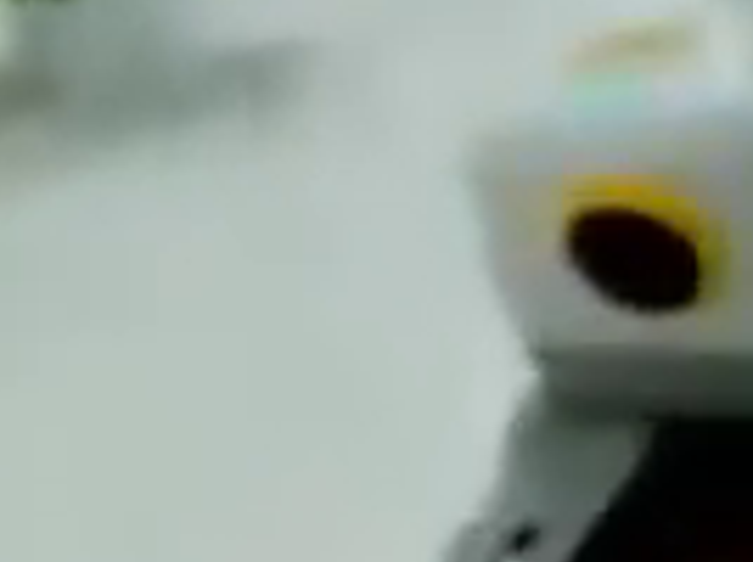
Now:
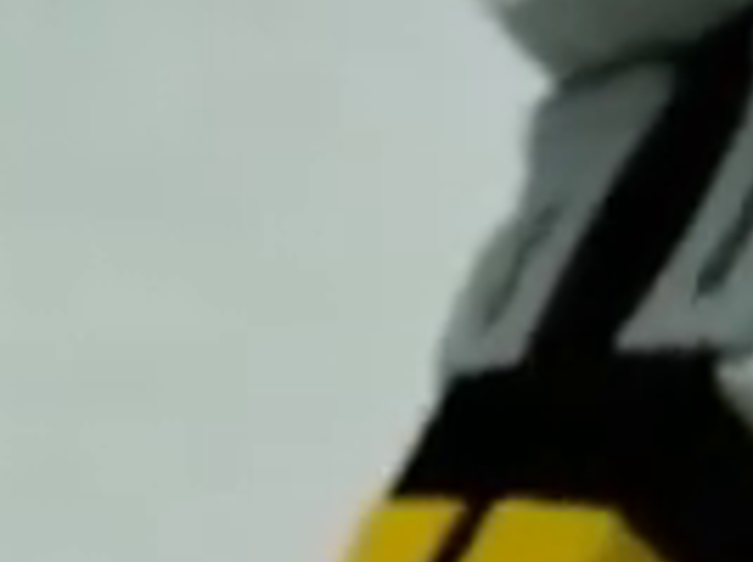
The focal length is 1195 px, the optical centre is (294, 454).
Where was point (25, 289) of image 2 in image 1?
[98, 548]
